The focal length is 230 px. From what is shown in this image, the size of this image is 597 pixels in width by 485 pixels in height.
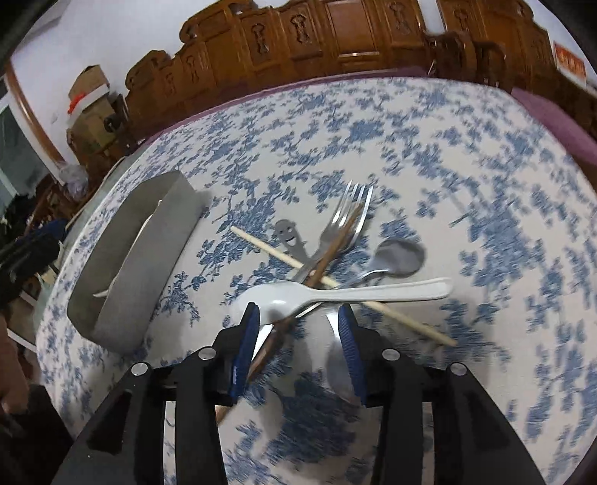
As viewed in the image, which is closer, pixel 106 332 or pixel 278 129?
pixel 106 332

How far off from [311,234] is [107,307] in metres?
0.188

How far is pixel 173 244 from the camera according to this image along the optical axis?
0.715 ft

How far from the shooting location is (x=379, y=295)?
0.447 ft

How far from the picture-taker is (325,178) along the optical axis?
229 millimetres

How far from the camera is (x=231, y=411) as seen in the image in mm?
119

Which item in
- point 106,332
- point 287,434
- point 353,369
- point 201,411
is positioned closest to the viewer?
point 201,411

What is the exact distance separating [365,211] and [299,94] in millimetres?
408

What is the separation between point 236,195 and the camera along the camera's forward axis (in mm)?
258

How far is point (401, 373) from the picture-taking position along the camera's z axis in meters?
0.062

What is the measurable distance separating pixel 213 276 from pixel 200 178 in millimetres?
193

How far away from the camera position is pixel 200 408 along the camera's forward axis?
0.049 metres

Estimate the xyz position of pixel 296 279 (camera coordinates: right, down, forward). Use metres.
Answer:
(-0.002, 0.027, 0.167)

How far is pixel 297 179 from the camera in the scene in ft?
0.786

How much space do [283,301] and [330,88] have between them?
47.6 centimetres

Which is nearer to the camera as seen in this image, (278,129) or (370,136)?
(370,136)

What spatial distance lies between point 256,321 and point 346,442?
0.089m

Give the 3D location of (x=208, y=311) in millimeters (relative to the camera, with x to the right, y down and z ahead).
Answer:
(-73, 56, 173)

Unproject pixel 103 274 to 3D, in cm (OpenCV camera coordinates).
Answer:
(-25.6, 3.8, 22.4)

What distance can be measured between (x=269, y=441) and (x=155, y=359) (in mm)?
123

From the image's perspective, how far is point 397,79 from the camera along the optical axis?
1.289 ft

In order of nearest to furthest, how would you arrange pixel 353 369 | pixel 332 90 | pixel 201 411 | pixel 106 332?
pixel 201 411, pixel 353 369, pixel 106 332, pixel 332 90

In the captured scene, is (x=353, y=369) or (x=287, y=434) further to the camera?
(x=287, y=434)
